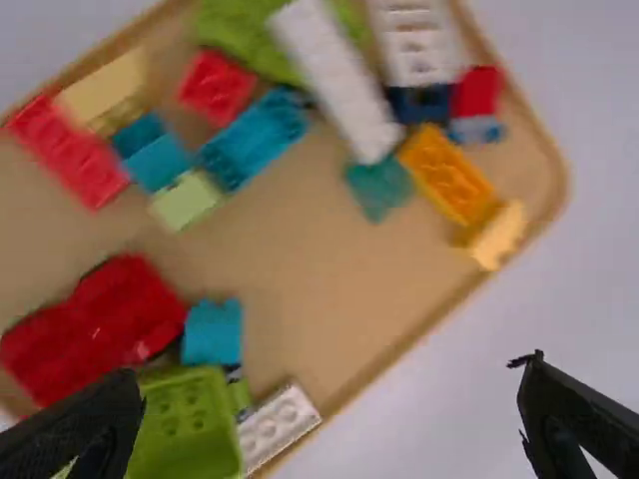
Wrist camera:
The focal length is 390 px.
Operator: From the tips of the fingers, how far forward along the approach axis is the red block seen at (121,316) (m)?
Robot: 0.109 m
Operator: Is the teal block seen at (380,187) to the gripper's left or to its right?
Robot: right
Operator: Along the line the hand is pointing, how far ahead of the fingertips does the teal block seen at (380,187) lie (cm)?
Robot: 17.6 cm
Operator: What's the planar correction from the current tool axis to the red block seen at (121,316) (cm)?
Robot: 11.8 cm left / 6.1 cm down
